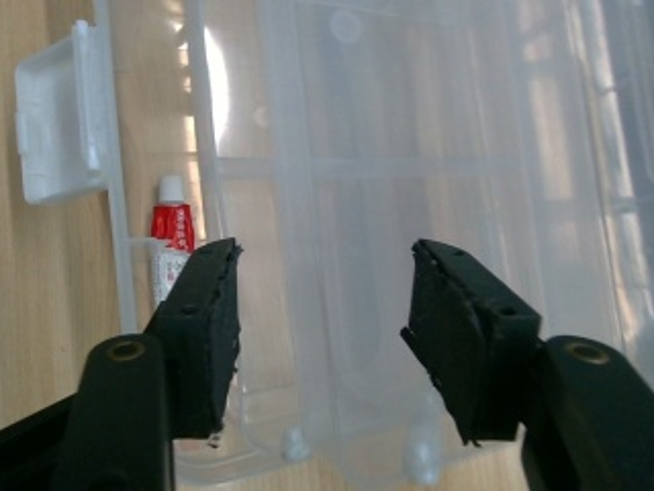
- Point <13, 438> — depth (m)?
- 0.057 m
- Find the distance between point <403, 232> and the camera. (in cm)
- 27.2 cm
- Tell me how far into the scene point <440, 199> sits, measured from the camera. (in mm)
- 285 mm
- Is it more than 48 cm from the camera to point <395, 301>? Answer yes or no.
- no
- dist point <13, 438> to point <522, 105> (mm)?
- 336 mm
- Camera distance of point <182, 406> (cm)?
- 7.4 cm
